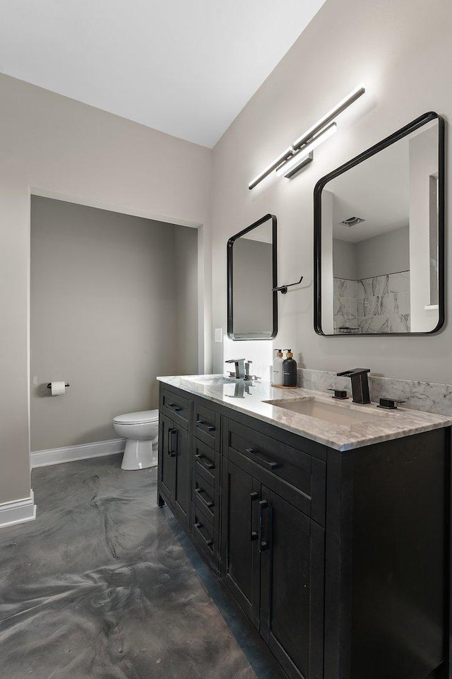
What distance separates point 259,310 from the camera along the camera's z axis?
2141 mm

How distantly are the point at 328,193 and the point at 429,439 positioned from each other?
1.20 m

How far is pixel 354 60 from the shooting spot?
1.45m

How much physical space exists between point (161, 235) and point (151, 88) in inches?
58.9

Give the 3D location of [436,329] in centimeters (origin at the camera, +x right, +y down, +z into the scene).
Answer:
(73, -3, 112)

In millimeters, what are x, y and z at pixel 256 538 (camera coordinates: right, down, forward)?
(105, 680, 1102)

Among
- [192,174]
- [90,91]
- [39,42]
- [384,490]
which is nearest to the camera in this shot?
[384,490]

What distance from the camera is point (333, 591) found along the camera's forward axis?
0.79 metres

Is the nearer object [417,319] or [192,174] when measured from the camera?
[417,319]

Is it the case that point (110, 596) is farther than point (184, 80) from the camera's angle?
No

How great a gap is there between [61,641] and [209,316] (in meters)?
2.16

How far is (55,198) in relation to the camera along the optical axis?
7.55 feet

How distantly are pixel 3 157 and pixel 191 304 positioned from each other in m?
1.83

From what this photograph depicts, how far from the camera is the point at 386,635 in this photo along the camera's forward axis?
0.86m

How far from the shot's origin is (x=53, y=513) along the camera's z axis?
2.14 meters

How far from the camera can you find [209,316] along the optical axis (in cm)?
285

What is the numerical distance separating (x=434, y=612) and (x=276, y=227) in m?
1.86

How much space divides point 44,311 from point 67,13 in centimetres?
211

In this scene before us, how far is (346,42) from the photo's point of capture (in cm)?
150

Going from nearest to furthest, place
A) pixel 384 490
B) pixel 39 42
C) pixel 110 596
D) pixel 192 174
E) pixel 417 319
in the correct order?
pixel 384 490
pixel 417 319
pixel 110 596
pixel 39 42
pixel 192 174

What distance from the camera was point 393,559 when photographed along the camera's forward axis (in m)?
0.88

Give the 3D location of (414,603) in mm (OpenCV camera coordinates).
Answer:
(552, 773, 946)
